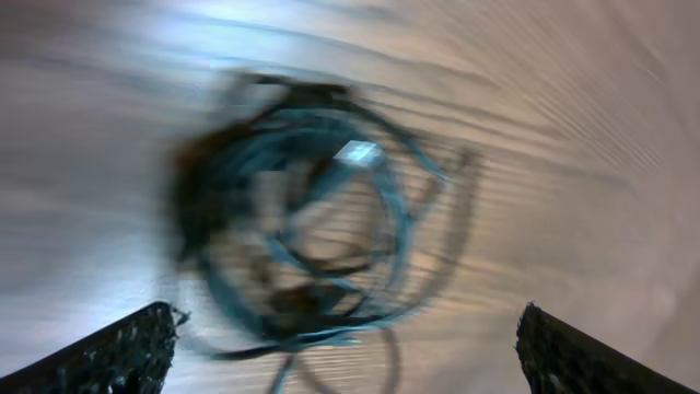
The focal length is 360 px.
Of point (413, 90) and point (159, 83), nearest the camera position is point (159, 83).
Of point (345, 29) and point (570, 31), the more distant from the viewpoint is point (570, 31).
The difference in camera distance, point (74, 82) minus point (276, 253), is -6.9 centimeters.
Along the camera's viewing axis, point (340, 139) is 18.3 centimeters out.
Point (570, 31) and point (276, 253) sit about 24.2 centimeters from each other.
